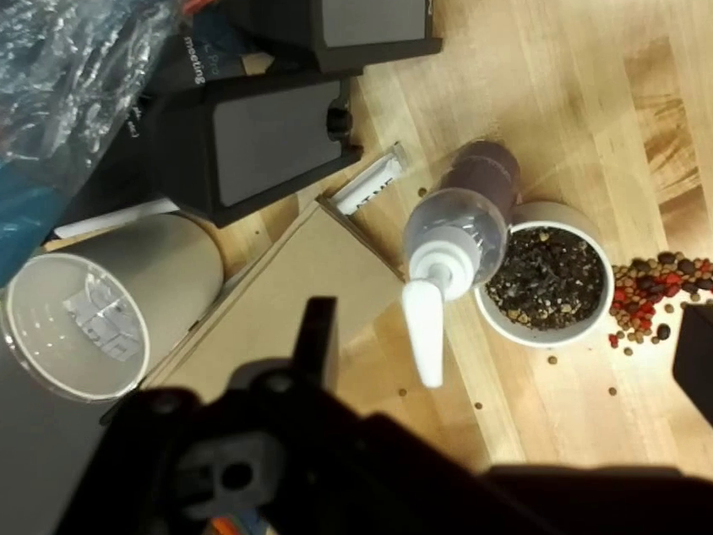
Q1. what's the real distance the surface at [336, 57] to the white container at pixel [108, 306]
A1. approximately 10.8 inches

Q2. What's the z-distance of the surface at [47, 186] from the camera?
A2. approximately 11.7 inches

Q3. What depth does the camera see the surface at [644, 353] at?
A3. approximately 16.3 inches

